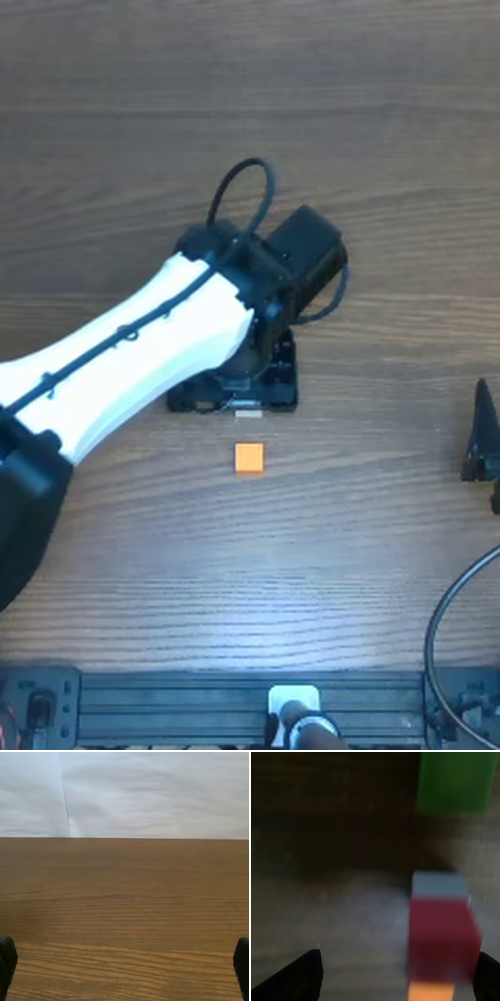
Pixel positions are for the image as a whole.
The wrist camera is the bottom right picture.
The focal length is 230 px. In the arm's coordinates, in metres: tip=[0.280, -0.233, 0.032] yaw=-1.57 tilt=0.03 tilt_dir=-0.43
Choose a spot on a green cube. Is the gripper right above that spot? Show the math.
Green cube: at (456, 780)
Where the gripper would land: (398, 909)
Error right in the image ≈ 0.022 m
Error up in the image ≈ 0.071 m
Image right, in the arm's axes = (cos(yaw), sin(yaw)) = (cos(-1.57), sin(-1.57)) = (0.001, -1.000)
Image up, in the arm's axes = (-sin(yaw), cos(yaw)) = (1.000, 0.001)
Move = error right · image right + error up · image up = 0.022 · (0.001, -1.000) + 0.071 · (1.000, 0.001) = (0.071, -0.022) m
New position = tip + move = (0.280, -0.233) + (0.071, -0.022) = (0.351, -0.255) m
Distance to move = √(0.071² + (-0.022)²) = 0.074 m
Lined up (within 0.02 m)? 0.074 ≥ 0.02, so no
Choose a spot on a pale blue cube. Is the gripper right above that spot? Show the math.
Pale blue cube: at (439, 884)
Where the gripper would land: (398, 909)
Error right in the image ≈ 0.021 m
Error up in the image ≈ 0.024 m
Image right, in the arm's axes = (cos(yaw), sin(yaw)) = (cos(-1.57), sin(-1.57)) = (0.001, -1.000)
Image up, in the arm's axes = (-sin(yaw), cos(yaw)) = (1.000, 0.001)
Move = error right · image right + error up · image up = 0.021 · (0.001, -1.000) + 0.024 · (1.000, 0.001) = (0.024, -0.021) m
New position = tip + move = (0.280, -0.233) + (0.024, -0.021) = (0.304, -0.254) m
Distance to move = √(0.024² + (-0.021)²) = 0.032 m
Lined up (within 0.02 m)? 0.032 ≥ 0.02, so no
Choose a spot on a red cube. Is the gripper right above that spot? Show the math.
Red cube: at (442, 940)
Where the gripper would land: (398, 909)
Error right in the image ≈ 0.016 m
Error up in the image ≈ 0.022 m, after correcting for the viewing angle (in raw pixels, the point is below the landing spot)
Image right, in the arm's axes = (cos(yaw), sin(yaw)) = (cos(-1.57), sin(-1.57)) = (0.001, -1.000)
Image up, in the arm's axes = (-sin(yaw), cos(yaw)) = (1.000, 0.001)
Move = error right · image right + error up · image up = 0.016 · (0.001, -1.000) + 0.022 · (1.000, 0.001) = (0.022, -0.016) m
New position = tip + move = (0.280, -0.233) + (0.022, -0.016) = (0.302, -0.249) m
Distance to move = √(0.022² + (-0.016)²) = 0.027 m
Lined up (within 0.02 m)? 0.027 ≥ 0.02, so no
